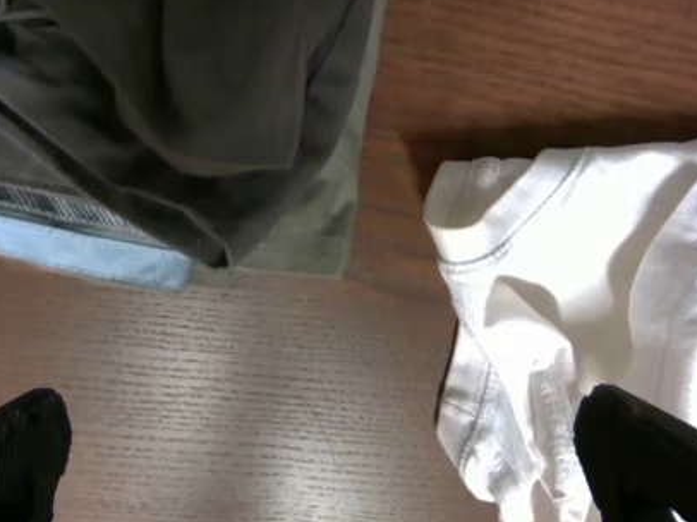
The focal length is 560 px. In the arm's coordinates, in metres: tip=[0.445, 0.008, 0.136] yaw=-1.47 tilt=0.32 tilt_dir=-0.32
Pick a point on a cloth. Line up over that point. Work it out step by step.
Cloth: pixel (21, 43)
Going straight down, the gripper lands at: (280, 254)
Offset right in the image ≈ -0.073 m
Offset up in the image ≈ 0.071 m
Image right, in the arm's axes = (cos(yaw), sin(yaw)) = (cos(-1.47), sin(-1.47)) = (0.101, -0.995)
Image up, in the arm's axes = (-sin(yaw), cos(yaw)) = (0.995, 0.101)
Move = offset right × image right + offset up × image up = -0.073 × (0.101, -0.995) + 0.071 × (0.995, 0.101) = (0.063, 0.080) m
Target = tip + move = (0.445, 0.008) + (0.063, 0.080) = (0.508, 0.088) m
Distance to move = √(0.063² + 0.080²) = 0.102 m
Lined up before moving (within 0.02 m)? 0.102 ≥ 0.02, so no
